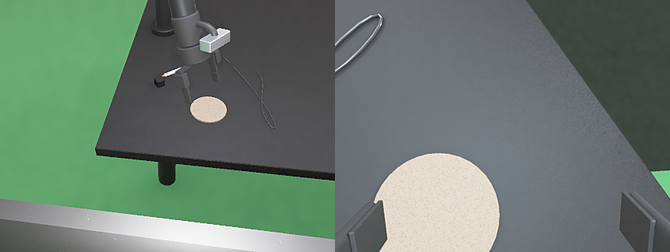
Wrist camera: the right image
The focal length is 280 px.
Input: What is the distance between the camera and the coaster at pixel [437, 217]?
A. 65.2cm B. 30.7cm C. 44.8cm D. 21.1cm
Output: D
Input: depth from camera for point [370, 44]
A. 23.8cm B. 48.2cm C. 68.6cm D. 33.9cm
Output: A
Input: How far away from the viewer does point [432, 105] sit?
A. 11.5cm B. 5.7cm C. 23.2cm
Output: C
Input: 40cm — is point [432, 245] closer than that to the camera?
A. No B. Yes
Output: B
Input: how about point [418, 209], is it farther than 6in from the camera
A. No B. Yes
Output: B
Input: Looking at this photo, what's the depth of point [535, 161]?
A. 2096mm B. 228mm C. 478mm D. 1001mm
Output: B
